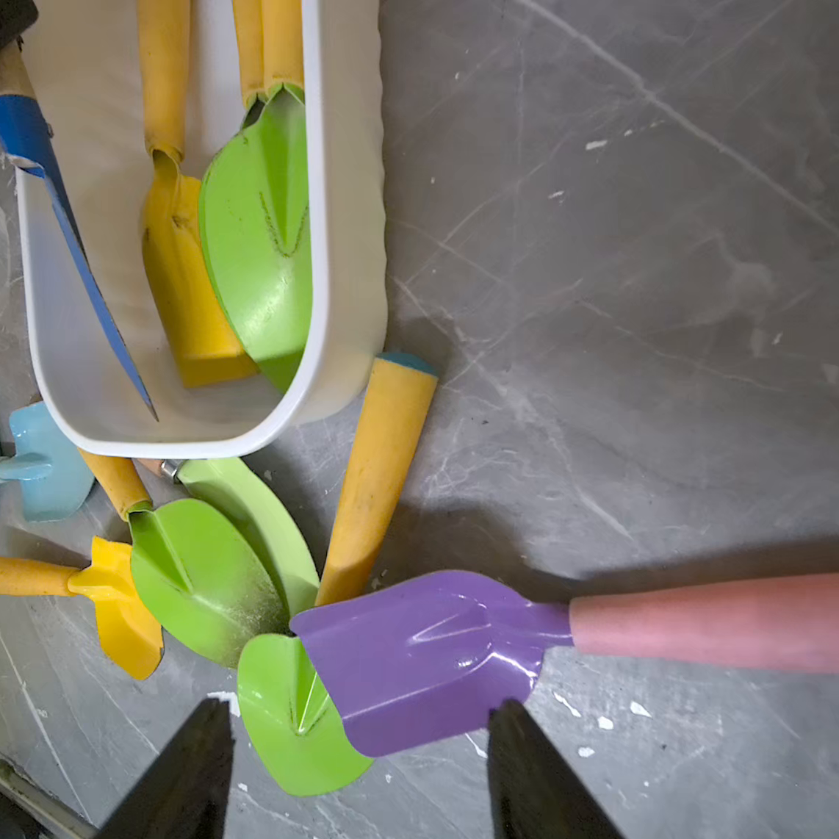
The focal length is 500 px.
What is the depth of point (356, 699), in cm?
20.4
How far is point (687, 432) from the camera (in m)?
0.160
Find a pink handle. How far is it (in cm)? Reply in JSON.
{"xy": [823, 632], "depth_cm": 13.0}
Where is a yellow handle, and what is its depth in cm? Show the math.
Location: (402, 377)
Opposite edges: (345, 475), (400, 492)
Apparent size = √((400 − 345)² + (492 − 475)²) = 58 px
True size ≈ 2.2 cm
Depth = focal length × true size / apparent size = 500 × 2.2 / 58 = 19.0 cm
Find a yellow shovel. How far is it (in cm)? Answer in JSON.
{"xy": [211, 359], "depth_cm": 24.3}
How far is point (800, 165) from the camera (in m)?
0.143
